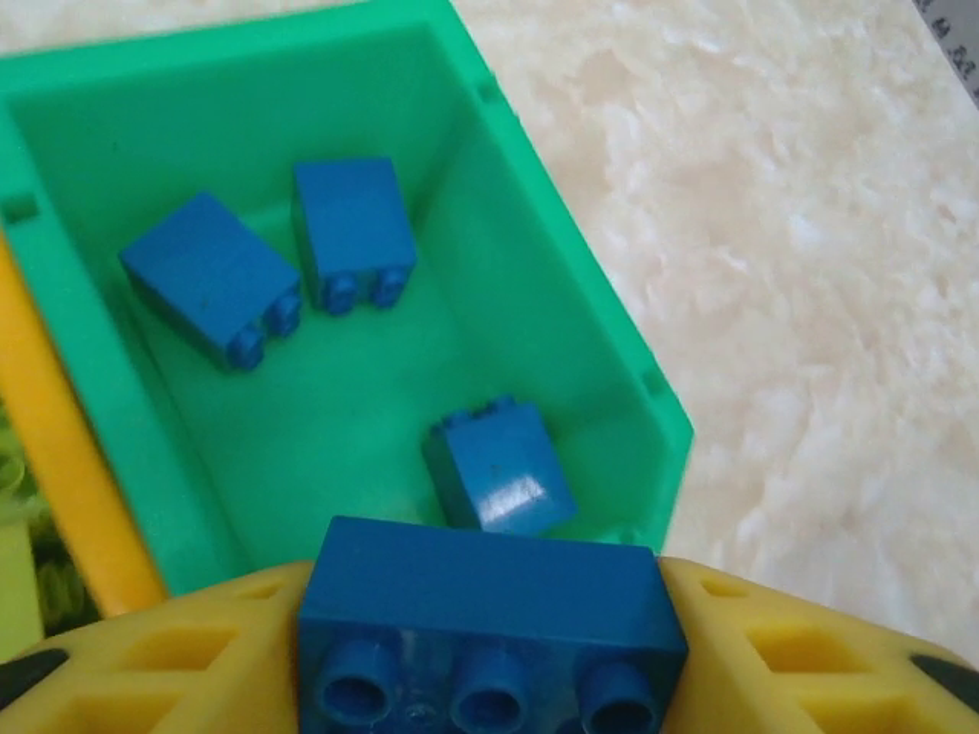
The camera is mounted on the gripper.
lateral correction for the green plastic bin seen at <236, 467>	left
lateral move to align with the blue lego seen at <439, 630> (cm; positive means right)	-0.5
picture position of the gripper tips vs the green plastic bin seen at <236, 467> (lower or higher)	lower
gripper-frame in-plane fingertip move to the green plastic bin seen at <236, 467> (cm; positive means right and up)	-7.7, -3.7
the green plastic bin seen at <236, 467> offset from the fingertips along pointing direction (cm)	8.5
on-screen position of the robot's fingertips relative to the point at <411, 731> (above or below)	above
